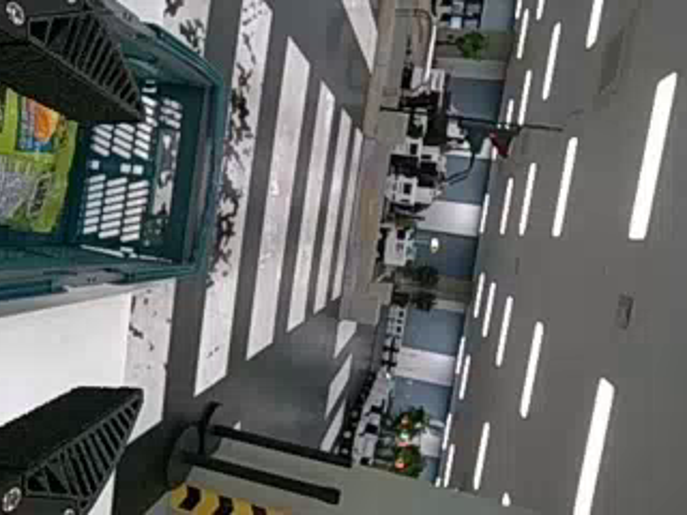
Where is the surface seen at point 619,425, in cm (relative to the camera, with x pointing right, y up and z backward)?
(202.0, -124.0, -351.6)

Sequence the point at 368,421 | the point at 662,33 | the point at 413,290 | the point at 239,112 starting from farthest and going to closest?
1. the point at 413,290
2. the point at 368,421
3. the point at 662,33
4. the point at 239,112

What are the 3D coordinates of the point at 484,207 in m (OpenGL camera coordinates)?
(4.119, 1.494, -13.960)

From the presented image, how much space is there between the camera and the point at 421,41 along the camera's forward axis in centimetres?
945.0

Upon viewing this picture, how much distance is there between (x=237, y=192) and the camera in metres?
2.666

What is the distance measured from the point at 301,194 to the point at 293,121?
71.6cm

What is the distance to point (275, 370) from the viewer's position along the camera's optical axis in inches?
158.06

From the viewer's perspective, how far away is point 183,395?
7.908 ft

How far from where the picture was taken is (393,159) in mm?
9044

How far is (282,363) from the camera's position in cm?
418.5

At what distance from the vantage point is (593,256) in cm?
468.0

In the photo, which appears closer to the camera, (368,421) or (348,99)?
(348,99)

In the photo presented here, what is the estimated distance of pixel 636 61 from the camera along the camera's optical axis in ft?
14.504

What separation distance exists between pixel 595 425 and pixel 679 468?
3.795 feet

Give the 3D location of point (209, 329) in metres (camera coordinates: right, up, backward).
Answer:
(-0.759, -0.406, -2.591)

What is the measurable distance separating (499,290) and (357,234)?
4.240m

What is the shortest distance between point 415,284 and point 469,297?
1.611 metres

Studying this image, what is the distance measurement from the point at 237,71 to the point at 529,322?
18.940 feet

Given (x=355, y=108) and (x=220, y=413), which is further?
(x=355, y=108)

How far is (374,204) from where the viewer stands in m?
7.285

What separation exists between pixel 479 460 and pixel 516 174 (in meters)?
5.602

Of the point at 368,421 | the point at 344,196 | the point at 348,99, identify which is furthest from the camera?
the point at 368,421

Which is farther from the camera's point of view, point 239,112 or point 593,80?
point 593,80
